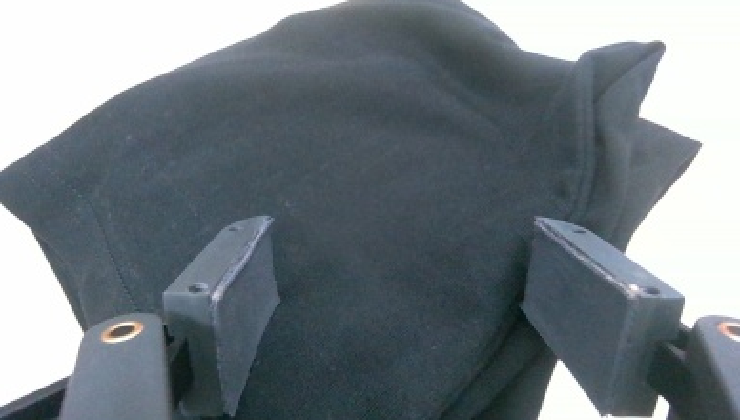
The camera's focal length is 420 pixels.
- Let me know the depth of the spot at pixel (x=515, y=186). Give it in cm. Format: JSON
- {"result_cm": 13.8}
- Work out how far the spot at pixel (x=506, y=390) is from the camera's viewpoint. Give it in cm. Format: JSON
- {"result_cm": 10.3}
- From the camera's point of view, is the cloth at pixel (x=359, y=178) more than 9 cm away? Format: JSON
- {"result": true}
